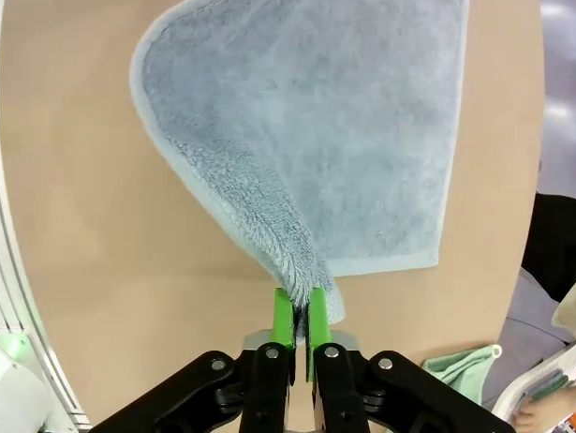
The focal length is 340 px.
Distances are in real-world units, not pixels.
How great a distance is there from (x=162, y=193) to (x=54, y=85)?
131 millimetres

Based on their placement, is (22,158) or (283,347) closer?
(283,347)

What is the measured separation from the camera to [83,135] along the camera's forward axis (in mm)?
229

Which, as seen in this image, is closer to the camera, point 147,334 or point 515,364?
point 147,334

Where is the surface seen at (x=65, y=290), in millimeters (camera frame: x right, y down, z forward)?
(-205, 67, 259)

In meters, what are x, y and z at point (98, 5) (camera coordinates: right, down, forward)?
(-0.150, -0.168, 0.201)

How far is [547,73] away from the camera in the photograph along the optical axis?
1.356 meters

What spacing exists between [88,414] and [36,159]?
294 millimetres

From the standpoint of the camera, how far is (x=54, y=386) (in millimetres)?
417

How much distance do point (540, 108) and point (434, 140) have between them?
0.198m

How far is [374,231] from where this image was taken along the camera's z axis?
0.317m

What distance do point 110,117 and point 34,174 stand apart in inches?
3.34

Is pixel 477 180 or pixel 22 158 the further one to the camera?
pixel 477 180

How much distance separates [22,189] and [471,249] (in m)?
0.471

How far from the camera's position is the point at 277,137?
26.8 cm

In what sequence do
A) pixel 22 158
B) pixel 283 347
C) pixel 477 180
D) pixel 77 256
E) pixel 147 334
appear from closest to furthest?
pixel 283 347 → pixel 22 158 → pixel 77 256 → pixel 147 334 → pixel 477 180

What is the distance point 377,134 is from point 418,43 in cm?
9.9

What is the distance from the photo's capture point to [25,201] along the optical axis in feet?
0.750

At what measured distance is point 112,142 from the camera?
23.8 centimetres

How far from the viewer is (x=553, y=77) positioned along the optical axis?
1377mm

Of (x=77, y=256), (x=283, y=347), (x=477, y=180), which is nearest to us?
(x=283, y=347)

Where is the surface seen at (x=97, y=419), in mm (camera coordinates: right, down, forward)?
(-229, 242, 307)

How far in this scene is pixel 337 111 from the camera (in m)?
0.274
